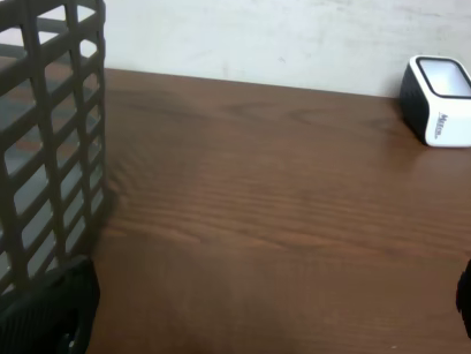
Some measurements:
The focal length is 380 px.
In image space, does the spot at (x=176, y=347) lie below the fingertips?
Yes.

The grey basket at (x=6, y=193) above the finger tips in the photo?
Yes.

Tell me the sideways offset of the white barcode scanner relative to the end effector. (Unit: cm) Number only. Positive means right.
21.2

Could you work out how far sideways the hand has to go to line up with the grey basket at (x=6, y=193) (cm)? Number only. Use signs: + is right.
-11.5

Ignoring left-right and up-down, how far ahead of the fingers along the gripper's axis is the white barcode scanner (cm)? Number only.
37.8

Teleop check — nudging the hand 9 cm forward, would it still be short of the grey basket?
No.

